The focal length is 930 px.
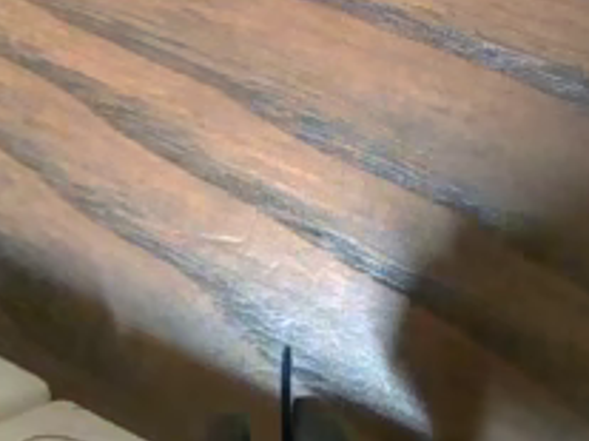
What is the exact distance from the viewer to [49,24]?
5.33 inches

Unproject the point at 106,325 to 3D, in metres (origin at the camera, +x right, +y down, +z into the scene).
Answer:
(-0.027, 0.015, 0.135)

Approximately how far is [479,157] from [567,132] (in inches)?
0.41

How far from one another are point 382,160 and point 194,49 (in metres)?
0.031

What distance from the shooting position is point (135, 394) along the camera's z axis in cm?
13.3

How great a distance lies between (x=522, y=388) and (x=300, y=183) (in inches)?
1.45

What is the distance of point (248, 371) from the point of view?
12.6 centimetres

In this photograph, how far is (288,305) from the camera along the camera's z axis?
0.403ft

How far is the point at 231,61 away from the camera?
12.4 centimetres

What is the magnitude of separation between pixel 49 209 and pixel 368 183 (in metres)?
0.050

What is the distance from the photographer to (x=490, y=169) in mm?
111

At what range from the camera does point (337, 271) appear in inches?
4.72

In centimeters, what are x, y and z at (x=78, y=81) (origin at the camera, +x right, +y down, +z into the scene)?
(-3.2, -2.1, 13.4)

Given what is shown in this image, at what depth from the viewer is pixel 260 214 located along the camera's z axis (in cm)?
12.4

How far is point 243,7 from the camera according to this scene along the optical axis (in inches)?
4.83

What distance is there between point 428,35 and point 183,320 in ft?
0.168

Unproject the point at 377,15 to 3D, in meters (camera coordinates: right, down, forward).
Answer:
(0.010, -0.026, 0.115)

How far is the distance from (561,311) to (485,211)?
0.014 m
